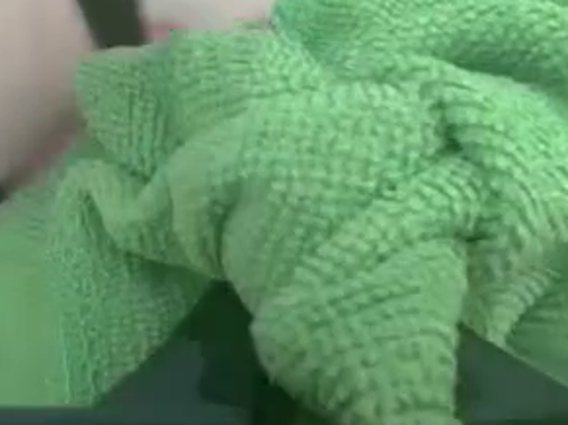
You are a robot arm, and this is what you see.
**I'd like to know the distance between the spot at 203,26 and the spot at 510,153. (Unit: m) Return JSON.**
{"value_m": 0.111}

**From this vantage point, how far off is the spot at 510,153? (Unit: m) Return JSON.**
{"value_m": 0.090}

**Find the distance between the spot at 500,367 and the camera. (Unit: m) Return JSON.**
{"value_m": 0.068}

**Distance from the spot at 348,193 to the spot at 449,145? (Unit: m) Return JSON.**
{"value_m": 0.019}

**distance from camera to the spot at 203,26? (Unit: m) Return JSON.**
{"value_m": 0.176}

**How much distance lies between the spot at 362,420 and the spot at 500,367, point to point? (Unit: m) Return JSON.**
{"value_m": 0.015}

